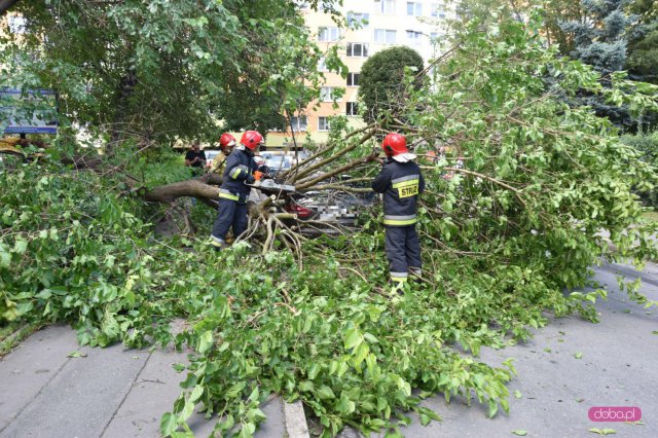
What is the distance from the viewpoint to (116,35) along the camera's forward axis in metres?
6.59

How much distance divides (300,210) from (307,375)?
3302mm

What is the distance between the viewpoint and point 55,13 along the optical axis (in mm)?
6309

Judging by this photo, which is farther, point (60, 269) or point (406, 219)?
point (406, 219)

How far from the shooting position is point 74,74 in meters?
5.83

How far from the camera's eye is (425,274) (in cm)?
498

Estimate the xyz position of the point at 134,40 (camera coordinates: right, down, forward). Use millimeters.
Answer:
(-2782, -2547, 6629)

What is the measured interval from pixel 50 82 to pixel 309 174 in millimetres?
3434

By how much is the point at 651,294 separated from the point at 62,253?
670 centimetres

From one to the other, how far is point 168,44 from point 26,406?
4.16 m

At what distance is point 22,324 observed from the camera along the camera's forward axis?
3.70 m

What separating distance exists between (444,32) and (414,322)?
2844 centimetres

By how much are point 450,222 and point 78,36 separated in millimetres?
5847

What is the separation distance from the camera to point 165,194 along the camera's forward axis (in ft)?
20.6

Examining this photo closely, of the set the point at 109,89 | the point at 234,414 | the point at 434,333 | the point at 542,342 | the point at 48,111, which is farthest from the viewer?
the point at 109,89

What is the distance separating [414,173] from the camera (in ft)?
15.7

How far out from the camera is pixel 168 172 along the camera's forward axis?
24.9 ft

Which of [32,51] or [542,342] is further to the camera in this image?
[32,51]

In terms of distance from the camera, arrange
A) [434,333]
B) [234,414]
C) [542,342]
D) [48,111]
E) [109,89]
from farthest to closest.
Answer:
[109,89]
[48,111]
[542,342]
[434,333]
[234,414]

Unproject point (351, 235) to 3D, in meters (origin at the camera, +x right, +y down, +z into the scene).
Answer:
(0.26, 0.20, 5.39)

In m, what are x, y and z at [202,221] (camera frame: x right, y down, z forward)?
(-1.94, 0.04, 7.10)

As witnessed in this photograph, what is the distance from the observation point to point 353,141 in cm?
604

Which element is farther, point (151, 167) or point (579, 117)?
point (151, 167)
